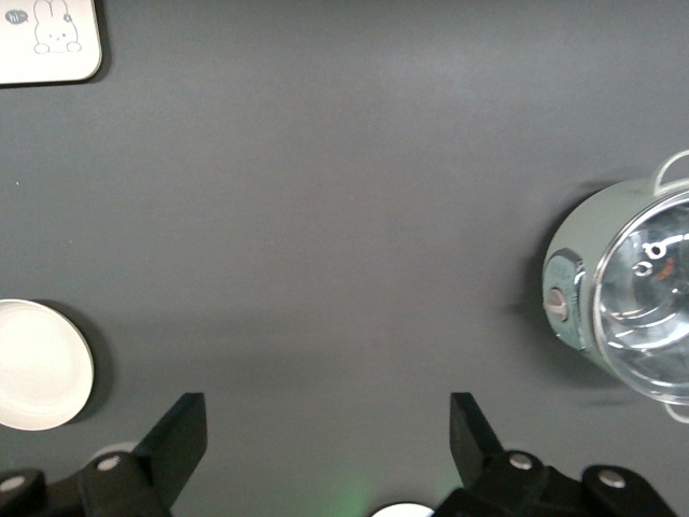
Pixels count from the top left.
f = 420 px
the depth at pixel (525, 459) (centimetres)?
Answer:
about 10.5 centimetres
So how far away from us is pixel (240, 498) in this picture (centimetres)?
Answer:
about 65.9 centimetres
How far back from the lens is pixel (644, 262) (centimetres)?
Answer:
about 41.6 centimetres
What's farther from the viewpoint: pixel (433, 153) or pixel (164, 399)?
Answer:
pixel (164, 399)
